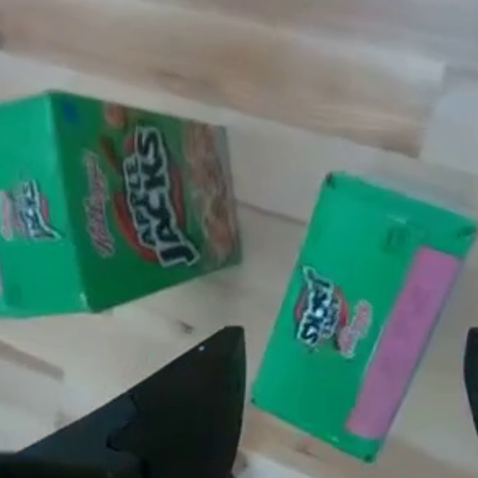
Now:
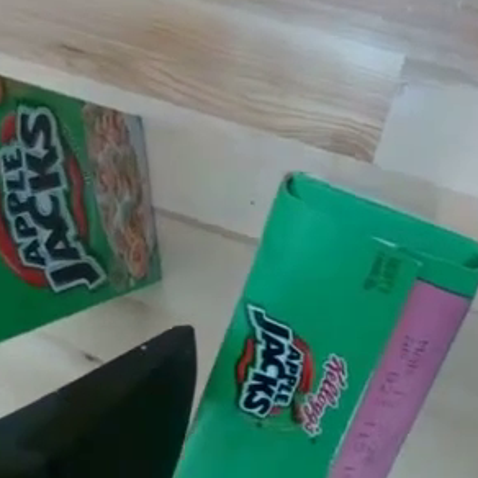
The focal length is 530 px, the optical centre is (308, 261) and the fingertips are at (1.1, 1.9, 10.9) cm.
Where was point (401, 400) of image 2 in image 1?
[413, 333]
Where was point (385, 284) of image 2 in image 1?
[397, 248]
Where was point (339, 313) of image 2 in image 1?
[365, 271]
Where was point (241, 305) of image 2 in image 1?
[297, 267]
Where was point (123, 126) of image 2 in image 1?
[210, 136]
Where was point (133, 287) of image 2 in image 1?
[219, 266]
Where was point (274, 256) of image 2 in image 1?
[319, 231]
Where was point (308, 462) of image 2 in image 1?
[346, 377]
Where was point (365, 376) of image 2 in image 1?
[384, 316]
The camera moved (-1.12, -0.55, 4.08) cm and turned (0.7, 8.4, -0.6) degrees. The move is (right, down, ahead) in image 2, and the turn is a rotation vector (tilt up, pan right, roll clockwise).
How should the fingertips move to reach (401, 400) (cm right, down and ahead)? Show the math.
Match in image 1: (413, 333)
Lens distortion: small
Without the rotation = (413, 333) rotated by (-0.7, -8.4, 0.6) degrees = (333, 339)
Disparity in x = 333 - 401 = -68 px
Pixels from centre = 333 - 308 = 25 px
Depth = (focal length × move right - pixels from centre × move ahead) / disparity = (530 × (-1.12) - 25 × 4.08) / (-68) = (-593.6 - 102) / (-68) = -695.6 / (-68) = 10.2 cm
Right of the camera = (x - centre x) × depth / focal length = (401 - 308) × 10.2 / 530 = 1.8 cm
Down from the camera = (y - centre y) × depth / focal length = (400 - 261) × 10.2 / 530 = 2.7 cm
Offset = (right, down, depth) - fingertips = (1.8, 2.7, 10.2) - (1.1, 1.9, 10.9) = (0.7, 0.8, -0.7) cm
Is that point where the fingertips would close? yes
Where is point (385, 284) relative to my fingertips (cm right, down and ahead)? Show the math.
Match in image 1: (397, 248)
Lens distortion: small
Without the rotation = (397, 248) rotated by (-0.7, -8.4, 0.6) degrees = (319, 255)
Disparity in x = 319 - 385 = -66 px
Pixels from centre = 319 - 308 = 11 px
Depth = (focal length × move right - pixels from centre × move ahead) / disparity = (530 × (-1.12) - 11 × 4.08) / (-66) = (-593.6 - 44.88) / (-66) = -638.48 / (-66) = 9.7 cm
Right of the camera = (x - centre x) × depth / focal length = (385 - 308) × 9.7 / 530 = 1.4 cm
Down from the camera = (y - centre y) × depth / focal length = (284 - 261) × 9.7 / 530 = 0.4 cm
Offset = (right, down, depth) - fingertips = (1.4, 0.4, 9.7) - (1.1, 1.9, 10.9) = (0.3, -1.5, -1.2) cm
Is that point where the fingertips would close? maybe
